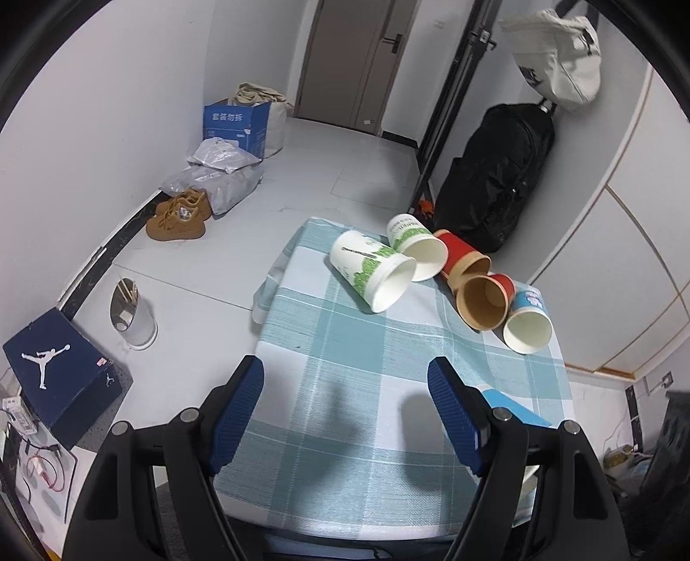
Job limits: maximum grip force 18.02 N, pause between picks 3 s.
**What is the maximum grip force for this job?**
The maximum grip force is 18.02 N.

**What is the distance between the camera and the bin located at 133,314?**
499 mm

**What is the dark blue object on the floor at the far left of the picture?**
A box with a white logo

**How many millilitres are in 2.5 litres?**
2,500 millilitres

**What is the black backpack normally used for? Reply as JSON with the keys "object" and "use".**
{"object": "black backpack", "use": "carrying belongings on your back"}

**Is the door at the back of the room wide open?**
No, it's closed

